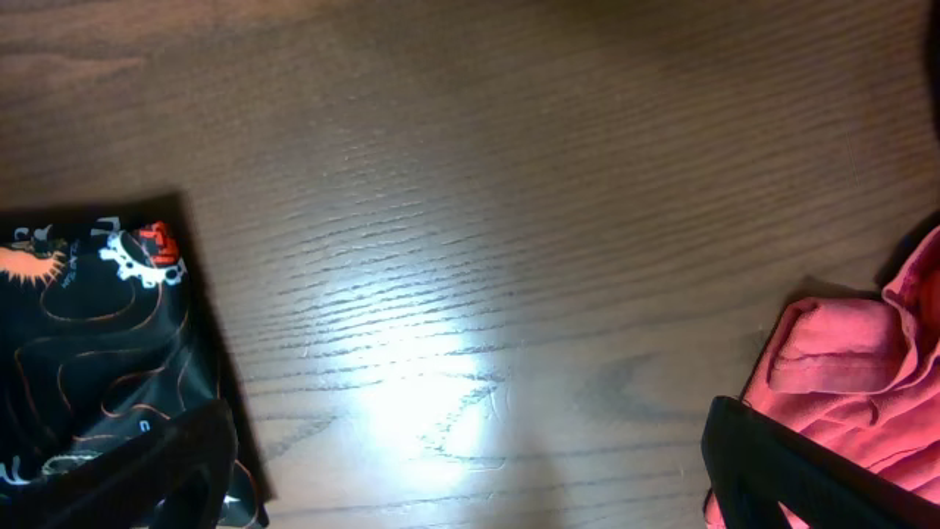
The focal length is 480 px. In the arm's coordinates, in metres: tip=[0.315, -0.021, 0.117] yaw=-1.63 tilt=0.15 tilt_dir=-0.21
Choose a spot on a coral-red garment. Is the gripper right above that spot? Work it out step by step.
Coral-red garment: pixel (846, 375)
Going straight down, the gripper lands at: (460, 261)
Error right in the picture ≈ 0.181 m
Error up in the picture ≈ -0.051 m
Picture right, in the arm's axes = (cos(yaw), sin(yaw)) = (cos(-1.63), sin(-1.63)) = (-0.059, -0.998)
Picture up, in the arm's axes = (-sin(yaw), cos(yaw)) = (0.998, -0.059)
Move = error right · picture right + error up · picture up = 0.181 · (-0.059, -0.998) + (-0.051) · (0.998, -0.059) = (-0.062, -0.178) m
New position = tip + move = (0.315, -0.021) + (-0.062, -0.178) = (0.253, -0.199) m
Length of the move = √((-0.062)² + (-0.178)²) = 0.188 m
Lined up (within 0.02 m)? 0.188 ≥ 0.02, so no
